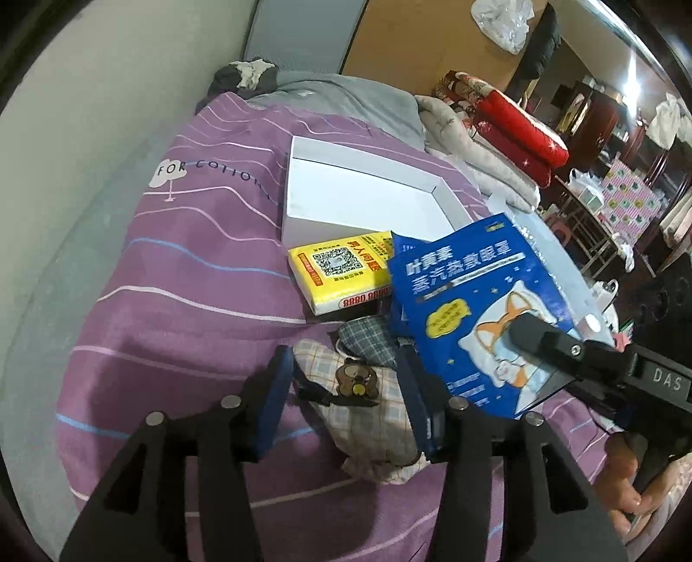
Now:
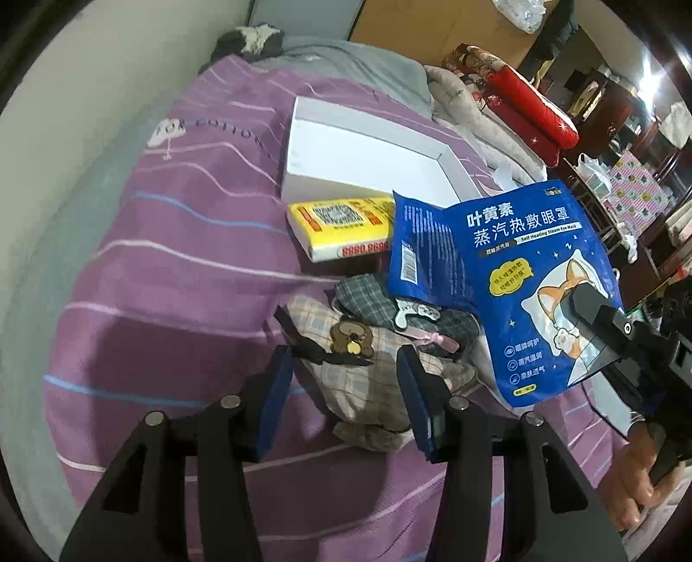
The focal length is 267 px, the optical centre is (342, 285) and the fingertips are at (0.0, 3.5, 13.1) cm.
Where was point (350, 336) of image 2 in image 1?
[355, 378]
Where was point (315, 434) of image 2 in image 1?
[325, 471]
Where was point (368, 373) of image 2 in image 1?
[374, 413]
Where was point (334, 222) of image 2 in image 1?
[335, 272]
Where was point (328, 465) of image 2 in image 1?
[337, 497]
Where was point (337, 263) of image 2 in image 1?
[339, 313]
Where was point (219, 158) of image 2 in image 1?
[219, 201]
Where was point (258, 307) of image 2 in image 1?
[264, 352]
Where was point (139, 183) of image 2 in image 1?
[142, 226]
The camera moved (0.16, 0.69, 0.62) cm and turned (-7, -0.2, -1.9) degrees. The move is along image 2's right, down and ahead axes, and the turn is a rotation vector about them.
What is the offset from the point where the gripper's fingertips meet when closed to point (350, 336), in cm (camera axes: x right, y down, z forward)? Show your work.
In image 1: (355, 378)
Lens distortion: small
Without the rotation = (355, 378) rotated by (7, 0.2, 1.9) degrees = (353, 343)
Disparity in y = 343 − 336 = 7 px, too small to triangulate
Estimated depth ≈ 13.7 cm
Right of the camera = (x − centre x) × depth / focal length = (350 − 342) × 13.7 / 267 = 0.4 cm
Down from the camera = (y − centre y) × depth / focal length = (336 − 285) × 13.7 / 267 = 2.6 cm
From the fingertips = (right, down, depth) − fingertips = (0.4, 2.6, 13.7) − (0.0, 3.5, 13.1) = (0.4, -0.9, 0.6) cm
Is that point where the fingertips would close? maybe
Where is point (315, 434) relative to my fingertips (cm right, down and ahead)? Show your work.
In image 1: (325, 471)
Lens distortion: too large to triangulate
Estimated depth ≈ 13.2 cm
Right of the camera ≈ -1.5 cm
Down from the camera ≈ 8.4 cm
From the fingertips = (right, down, depth) − fingertips = (-1.5, 8.4, 13.2) − (0.0, 3.5, 13.1) = (-1.5, 4.9, 0.1) cm
Is that point where the fingertips would close? no
